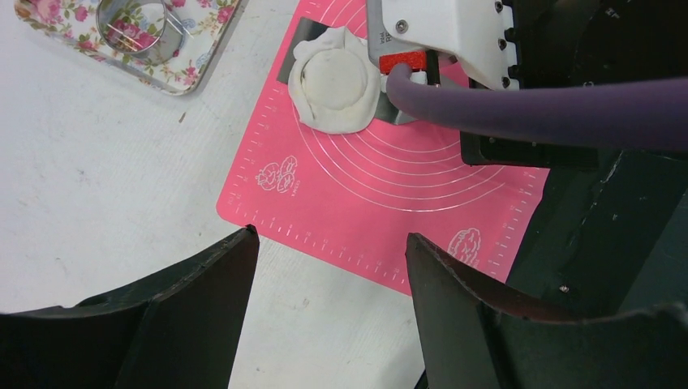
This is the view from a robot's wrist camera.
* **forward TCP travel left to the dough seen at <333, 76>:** 9.2 in
